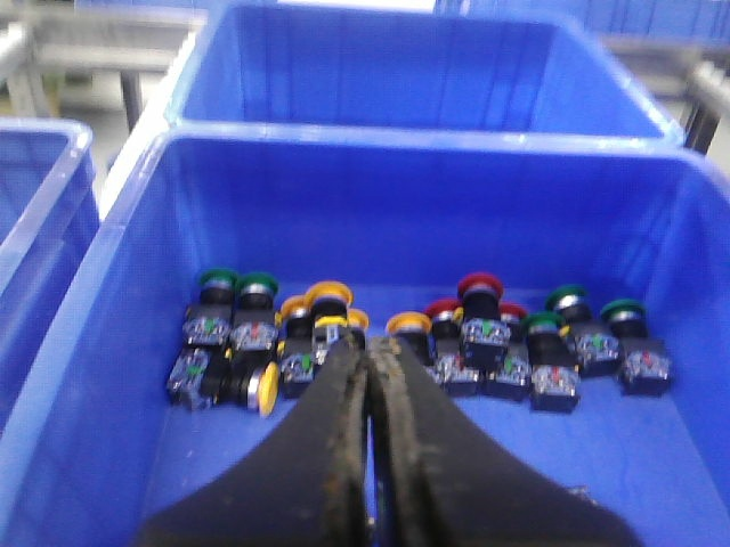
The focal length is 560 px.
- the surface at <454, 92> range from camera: 75 cm
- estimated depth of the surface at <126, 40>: 101 cm
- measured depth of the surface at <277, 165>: 43 cm
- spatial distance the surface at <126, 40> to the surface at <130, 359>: 85 cm
